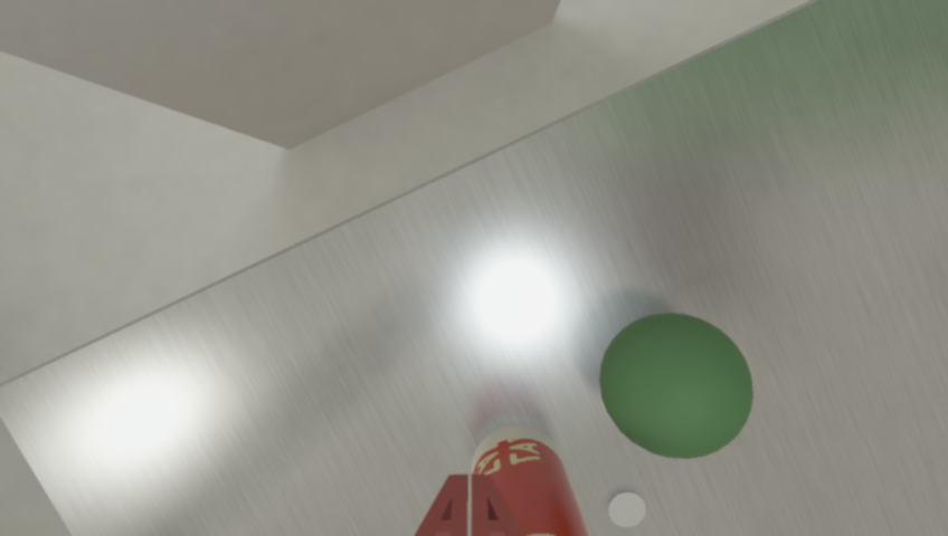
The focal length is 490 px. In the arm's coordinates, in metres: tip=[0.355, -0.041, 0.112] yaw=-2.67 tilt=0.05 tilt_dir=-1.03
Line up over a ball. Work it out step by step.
Ball: pixel (675, 385)
Going straight down, the gripper lands at: (471, 328)
Error right in the picture ≈ 0.084 m
Error up in the picture ≈ -0.008 m
Picture right, in the arm's axes = (cos(yaw), sin(yaw)) = (cos(-2.67), sin(-2.67)) = (-0.891, -0.454)
Picture up, in the arm's axes = (-sin(yaw), cos(yaw)) = (0.454, -0.891)
Move = error right × picture right + error up × picture up = 0.084 × (-0.891, -0.454) + (-0.008) × (0.454, -0.891) = (-0.078, -0.031) m
New position = tip + move = (0.355, -0.041) + (-0.078, -0.031) = (0.277, -0.072) m
Length of the move = √((-0.078)² + (-0.031)²) = 0.084 m
Lined up already (within 0.02 m)? 0.084 ≥ 0.02, so no
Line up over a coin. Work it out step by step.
Coin: pixel (626, 508)
Going straight down, the gripper lands at: (471, 328)
Error right in the picture ≈ 0.086 m
Error up in the picture ≈ -0.101 m
Picture right, in the arm's axes = (cos(yaw), sin(yaw)) = (cos(-2.67), sin(-2.67)) = (-0.891, -0.454)
Picture up, in the arm's axes = (-sin(yaw), cos(yaw)) = (0.454, -0.891)
Move = error right × picture right + error up × picture up = 0.086 × (-0.891, -0.454) + (-0.101) × (0.454, -0.891) = (-0.122, 0.051) m
New position = tip + move = (0.355, -0.041) + (-0.122, 0.051) = (0.233, 0.010) m
Length of the move = √((-0.122)² + 0.051²) = 0.132 m
Lined up already (within 0.02 m)? 0.132 ≥ 0.02, so no
